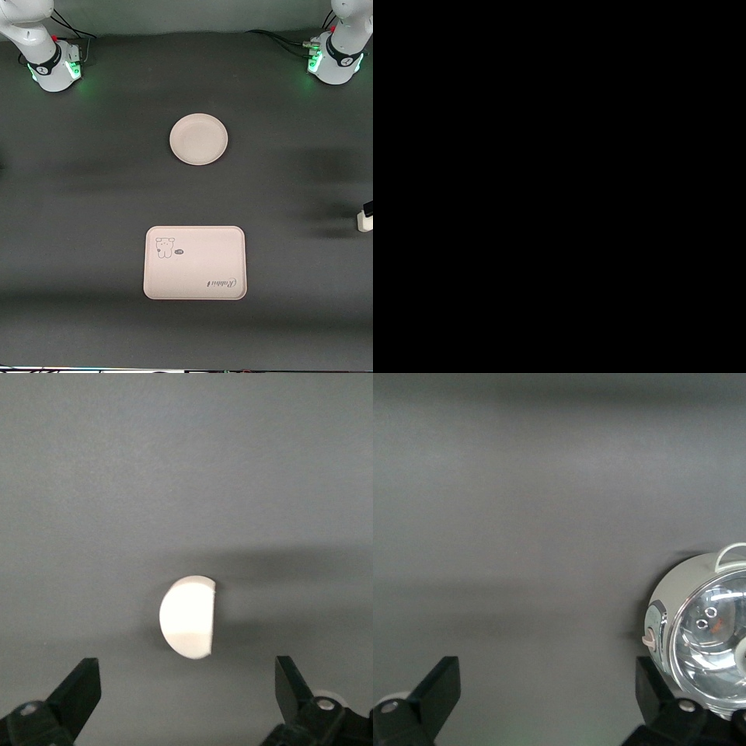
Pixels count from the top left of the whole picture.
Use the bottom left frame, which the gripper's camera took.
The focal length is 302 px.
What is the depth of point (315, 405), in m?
0.239
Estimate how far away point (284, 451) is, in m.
0.245
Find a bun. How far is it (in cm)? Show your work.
Location: (187, 617)
Opposite edges: (184, 657), (189, 575)
Size in pixels = sqrt((189 - 184)**2 + (657 - 575)**2) = 82 px
Actual size ~ 6.7 cm
Distance = focal length * actual size / size in pixels = 302 * 6.7 / 82 = 24.7 cm
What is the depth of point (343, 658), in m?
0.277
